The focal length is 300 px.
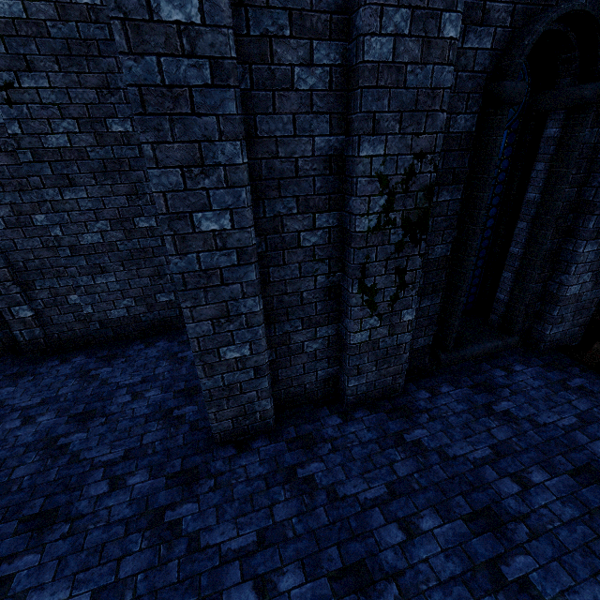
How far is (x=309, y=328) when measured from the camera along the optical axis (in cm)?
400

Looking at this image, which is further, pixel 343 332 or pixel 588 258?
pixel 588 258

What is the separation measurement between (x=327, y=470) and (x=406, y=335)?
6.64ft

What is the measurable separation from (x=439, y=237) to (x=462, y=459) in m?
2.82

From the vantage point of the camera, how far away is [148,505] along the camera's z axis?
336 cm

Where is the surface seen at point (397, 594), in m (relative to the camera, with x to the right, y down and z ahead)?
(0.86, 2.57, 2.62)

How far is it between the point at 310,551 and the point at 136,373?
4061 millimetres

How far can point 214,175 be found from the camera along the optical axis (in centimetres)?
262

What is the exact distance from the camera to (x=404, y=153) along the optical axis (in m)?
3.05

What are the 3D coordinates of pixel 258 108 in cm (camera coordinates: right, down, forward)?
(-38, -176, 275)

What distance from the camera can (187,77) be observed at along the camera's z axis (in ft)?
7.48

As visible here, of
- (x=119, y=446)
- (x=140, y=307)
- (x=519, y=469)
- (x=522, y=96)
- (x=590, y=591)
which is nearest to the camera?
(x=590, y=591)

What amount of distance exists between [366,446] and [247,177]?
11.5ft

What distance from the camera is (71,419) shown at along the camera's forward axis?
14.7 ft

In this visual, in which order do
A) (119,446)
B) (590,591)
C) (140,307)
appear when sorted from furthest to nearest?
(140,307) → (119,446) → (590,591)

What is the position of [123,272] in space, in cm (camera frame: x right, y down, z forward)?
(-342, -54, 581)

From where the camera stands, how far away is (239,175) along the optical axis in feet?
8.80

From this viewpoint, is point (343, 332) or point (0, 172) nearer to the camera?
point (343, 332)

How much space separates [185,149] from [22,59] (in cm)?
405

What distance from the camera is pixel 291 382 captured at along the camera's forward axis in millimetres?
4301

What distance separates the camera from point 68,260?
5.45 metres

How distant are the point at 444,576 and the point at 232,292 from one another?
3299 mm

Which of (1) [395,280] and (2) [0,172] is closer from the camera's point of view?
(1) [395,280]
